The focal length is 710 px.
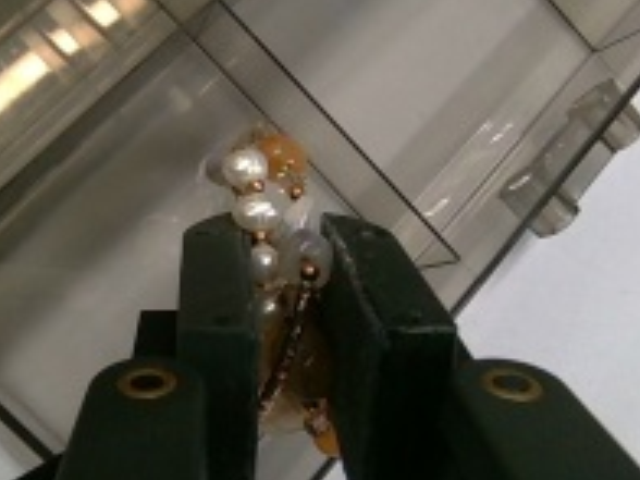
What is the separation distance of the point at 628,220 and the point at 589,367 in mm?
35

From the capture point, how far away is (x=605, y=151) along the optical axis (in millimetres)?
152

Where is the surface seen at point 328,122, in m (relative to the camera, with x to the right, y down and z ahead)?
(0.001, -0.024, 0.146)

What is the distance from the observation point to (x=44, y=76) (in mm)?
126

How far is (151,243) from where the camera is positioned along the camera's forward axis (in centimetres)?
12.9

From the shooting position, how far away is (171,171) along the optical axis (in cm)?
13.2

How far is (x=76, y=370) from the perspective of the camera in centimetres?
12.0

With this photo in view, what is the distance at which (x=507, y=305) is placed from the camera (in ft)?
0.509

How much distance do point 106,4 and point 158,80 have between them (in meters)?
0.017

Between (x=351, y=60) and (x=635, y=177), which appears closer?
(x=351, y=60)

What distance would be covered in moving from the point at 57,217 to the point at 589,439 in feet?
0.302

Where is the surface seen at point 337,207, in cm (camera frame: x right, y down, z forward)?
(0.3, -0.6, 14.3)

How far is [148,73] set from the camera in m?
0.133

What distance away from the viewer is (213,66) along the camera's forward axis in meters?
0.138

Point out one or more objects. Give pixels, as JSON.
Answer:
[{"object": "pearl bracelet", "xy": [269, 223]}]

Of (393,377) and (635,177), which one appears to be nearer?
(393,377)

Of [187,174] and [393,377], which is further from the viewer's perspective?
[187,174]

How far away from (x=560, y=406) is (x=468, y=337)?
7.5cm
